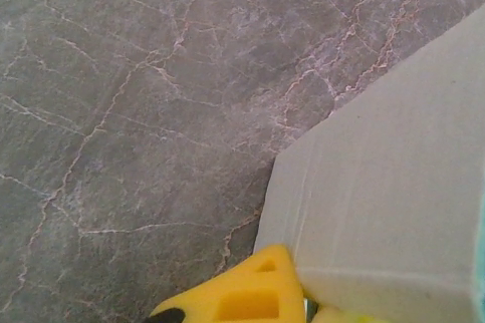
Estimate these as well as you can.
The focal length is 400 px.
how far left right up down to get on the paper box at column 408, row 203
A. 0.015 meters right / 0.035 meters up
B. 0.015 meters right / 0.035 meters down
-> A. 0.015 meters right / 0.035 meters up
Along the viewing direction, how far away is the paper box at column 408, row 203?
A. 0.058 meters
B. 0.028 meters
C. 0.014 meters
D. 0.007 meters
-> A. 0.058 meters
